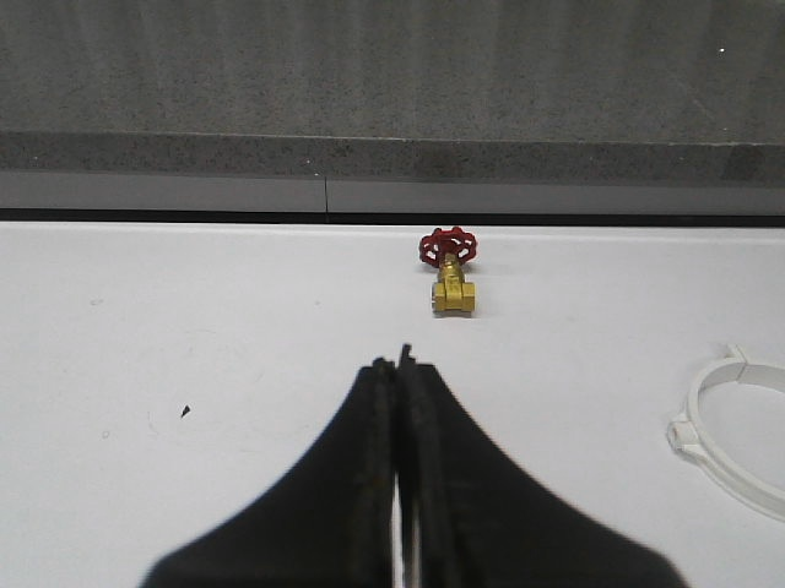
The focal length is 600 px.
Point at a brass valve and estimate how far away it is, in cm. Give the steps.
Location: (445, 250)
Edge pixels: (447, 230), (447, 310)
Size in pixels = 310 - 230 = 80 px
Actual size ~ 7.2 cm
Depth = focal length * actual size / size in pixels = 600 * 7.2 / 80 = 54.0 cm
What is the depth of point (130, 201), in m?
0.59
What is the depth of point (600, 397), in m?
0.44
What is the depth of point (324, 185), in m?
0.58
